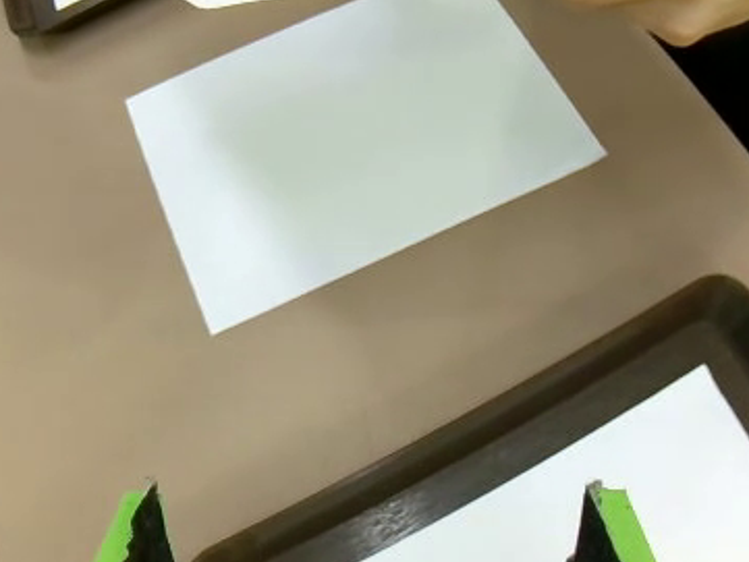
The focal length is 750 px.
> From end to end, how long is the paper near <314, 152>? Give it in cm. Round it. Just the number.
29
